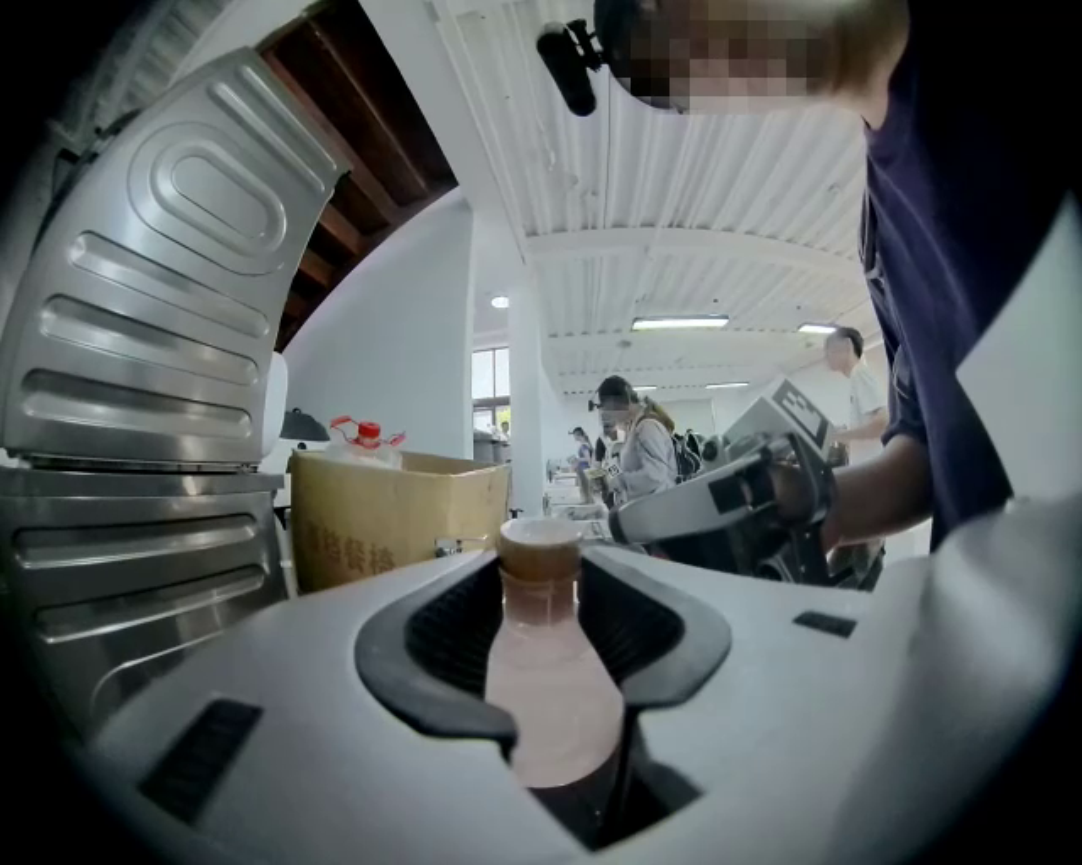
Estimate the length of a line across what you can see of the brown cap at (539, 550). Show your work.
True span ≈ 3.3 cm
Edges: (499, 550), (579, 550)
Apparent span = 579 - 499 = 80 px
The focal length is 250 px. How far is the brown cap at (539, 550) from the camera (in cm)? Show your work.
Distance from the camera = focal length × true span / apparent span = 250 × 3.3 / 80 = 10.3 cm
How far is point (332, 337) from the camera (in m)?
1.32
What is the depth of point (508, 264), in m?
1.81
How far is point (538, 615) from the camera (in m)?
0.10
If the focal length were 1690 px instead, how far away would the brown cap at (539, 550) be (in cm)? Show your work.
Distance from the camera = focal length × true span / apparent span = 1690 × 3.3 / 80 = 69.7 cm
